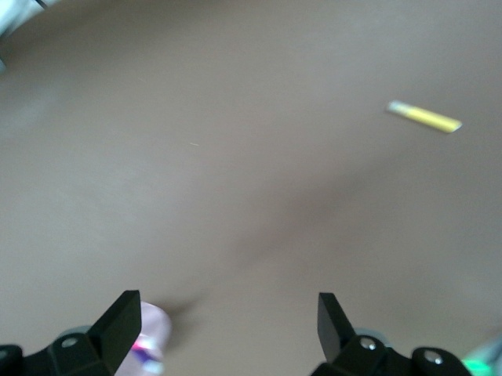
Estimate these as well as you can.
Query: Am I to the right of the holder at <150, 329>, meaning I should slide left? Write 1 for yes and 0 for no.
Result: 1
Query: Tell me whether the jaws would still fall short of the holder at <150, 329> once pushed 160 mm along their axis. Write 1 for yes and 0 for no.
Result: 1
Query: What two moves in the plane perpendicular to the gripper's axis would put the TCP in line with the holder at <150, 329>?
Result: left by 158 mm, down by 213 mm
